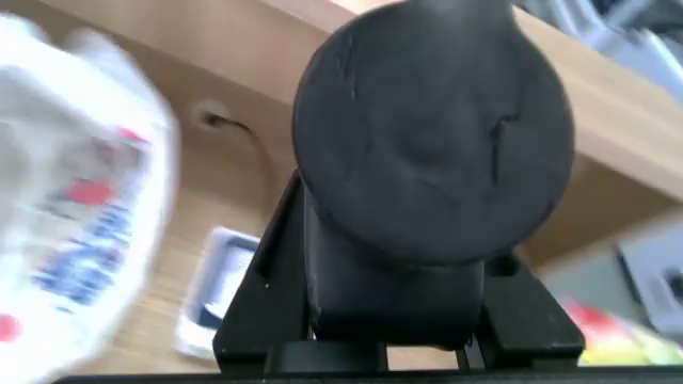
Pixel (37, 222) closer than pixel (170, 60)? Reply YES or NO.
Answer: YES
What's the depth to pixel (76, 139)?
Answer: 38.6 centimeters
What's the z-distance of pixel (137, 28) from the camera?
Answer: 48.8 centimeters
